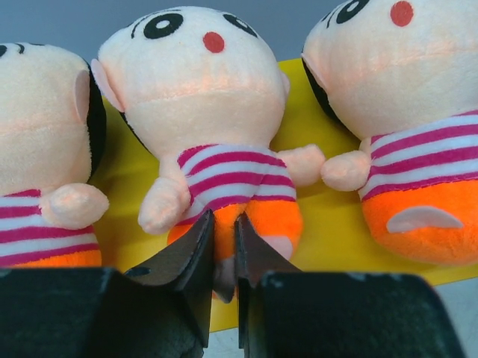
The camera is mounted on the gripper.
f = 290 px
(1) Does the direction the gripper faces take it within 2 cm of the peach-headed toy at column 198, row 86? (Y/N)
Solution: N
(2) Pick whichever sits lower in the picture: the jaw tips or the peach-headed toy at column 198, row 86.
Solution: the jaw tips
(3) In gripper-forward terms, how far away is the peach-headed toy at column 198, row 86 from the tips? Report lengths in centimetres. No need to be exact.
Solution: 4
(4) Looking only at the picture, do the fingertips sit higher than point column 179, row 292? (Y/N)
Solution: Y
